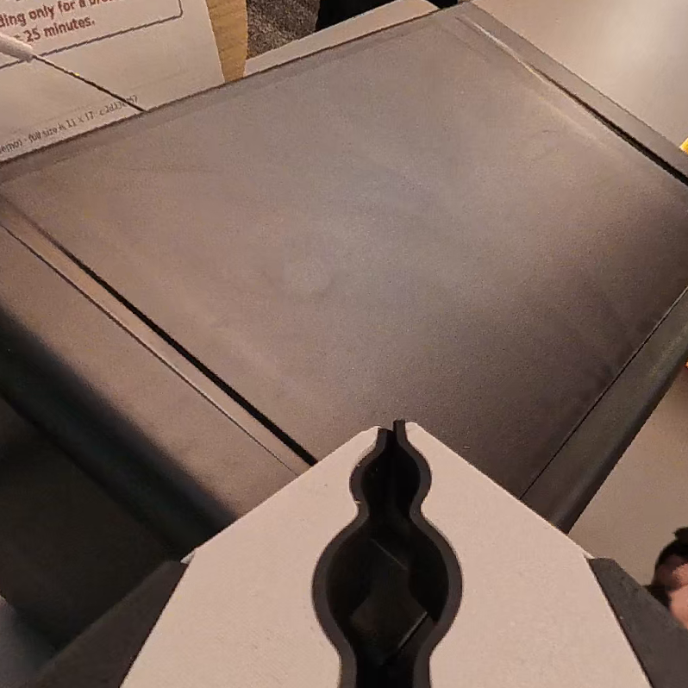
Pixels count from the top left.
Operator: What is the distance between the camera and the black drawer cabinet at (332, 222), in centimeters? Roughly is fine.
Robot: 20 cm
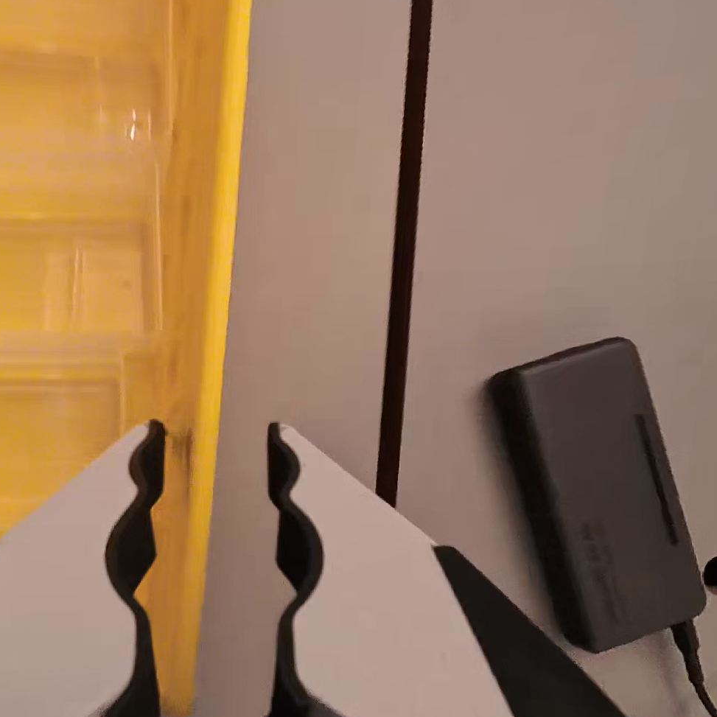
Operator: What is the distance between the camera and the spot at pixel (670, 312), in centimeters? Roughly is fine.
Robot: 32 cm
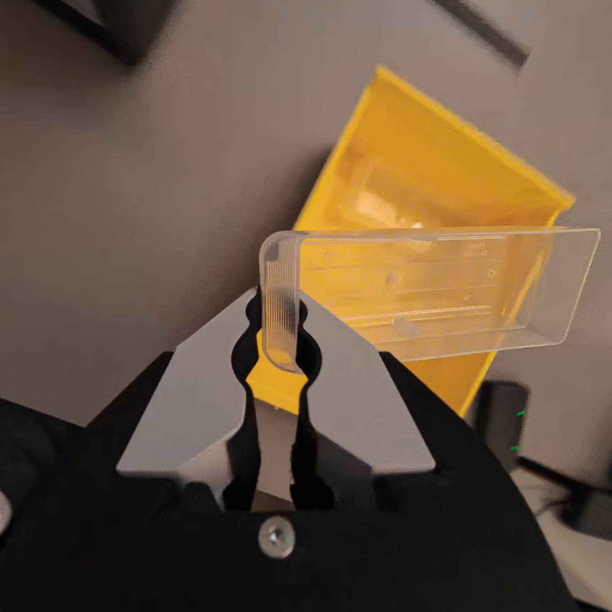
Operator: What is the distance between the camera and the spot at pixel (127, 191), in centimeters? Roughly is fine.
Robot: 31 cm
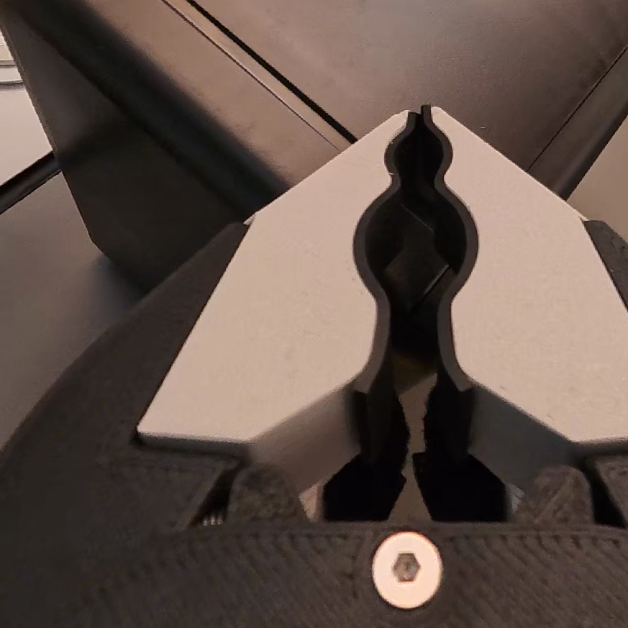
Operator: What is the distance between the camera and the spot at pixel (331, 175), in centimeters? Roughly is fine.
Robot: 11 cm
